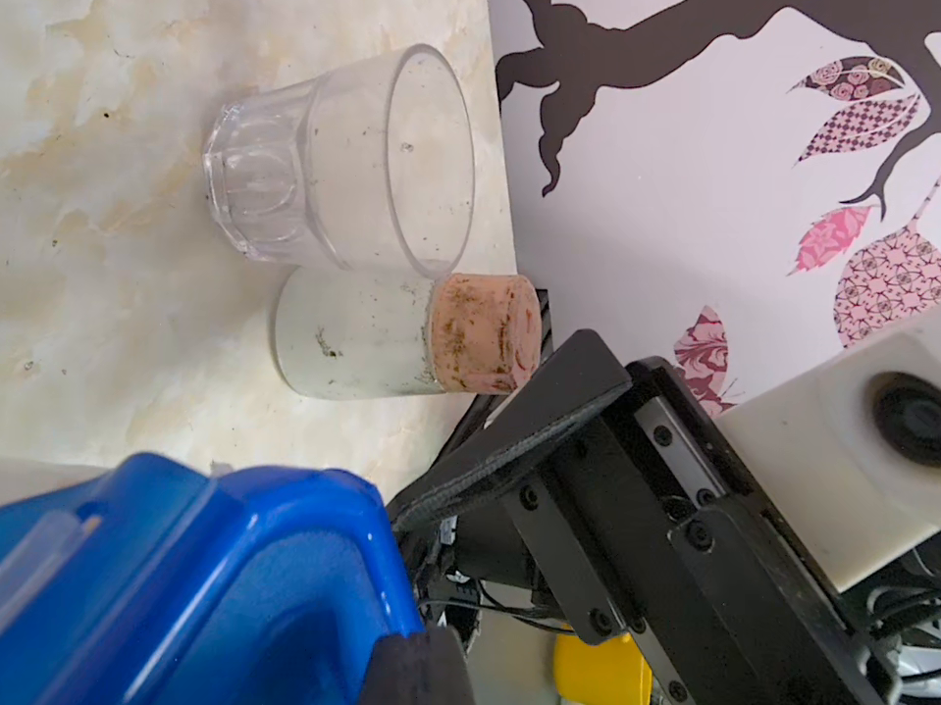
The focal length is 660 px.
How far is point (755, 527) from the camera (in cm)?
17.7
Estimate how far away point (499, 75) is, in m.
0.69
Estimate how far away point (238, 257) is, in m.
0.29
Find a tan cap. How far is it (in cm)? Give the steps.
Pixel: (487, 318)
Edges: (482, 392), (486, 276)
Size in the image = sqrt((486 - 482)**2 + (392 - 276)**2) = 116 px
Actual size ~ 4.6 cm
Distance = focal length * actual size / size in the image = 660 * 4.6 / 116 = 26.2 cm
